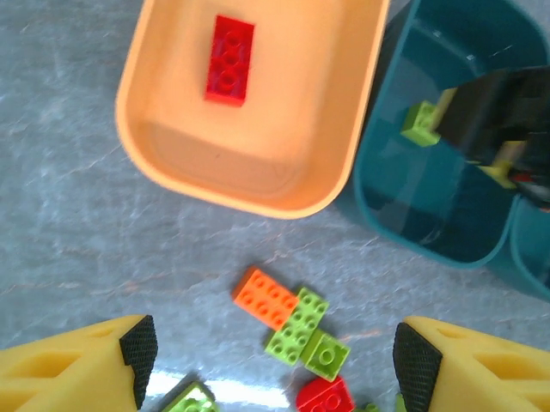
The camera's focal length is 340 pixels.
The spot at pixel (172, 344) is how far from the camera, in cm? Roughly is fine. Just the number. 27
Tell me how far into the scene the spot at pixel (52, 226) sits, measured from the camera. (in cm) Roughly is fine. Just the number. 25
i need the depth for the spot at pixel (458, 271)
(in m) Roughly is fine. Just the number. 0.36
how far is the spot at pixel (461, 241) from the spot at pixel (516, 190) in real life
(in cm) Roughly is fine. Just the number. 9
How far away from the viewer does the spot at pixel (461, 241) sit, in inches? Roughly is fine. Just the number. 13
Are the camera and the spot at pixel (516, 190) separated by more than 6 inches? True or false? True
